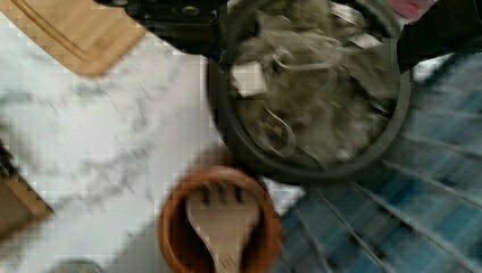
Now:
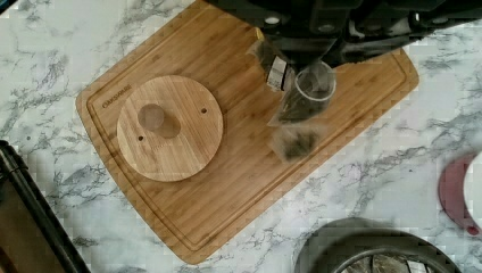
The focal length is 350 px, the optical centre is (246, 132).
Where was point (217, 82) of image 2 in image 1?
out of view
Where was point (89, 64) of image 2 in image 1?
out of view
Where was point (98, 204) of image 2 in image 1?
out of view
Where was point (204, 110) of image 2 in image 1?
out of view
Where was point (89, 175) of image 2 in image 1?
out of view
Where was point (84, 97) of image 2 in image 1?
out of view
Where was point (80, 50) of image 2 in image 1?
out of view
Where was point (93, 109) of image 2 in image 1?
out of view
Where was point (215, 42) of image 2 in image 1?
out of view
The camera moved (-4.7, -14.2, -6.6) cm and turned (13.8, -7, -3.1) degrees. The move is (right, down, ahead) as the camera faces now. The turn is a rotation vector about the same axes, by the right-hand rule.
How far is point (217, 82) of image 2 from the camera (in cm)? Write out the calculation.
Match in image 1: out of view, so can't triangulate
Depth by eye ≈ 49.6 cm
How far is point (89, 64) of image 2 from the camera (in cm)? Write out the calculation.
Match in image 1: out of view, so can't triangulate
Depth by eye ≈ 53.7 cm
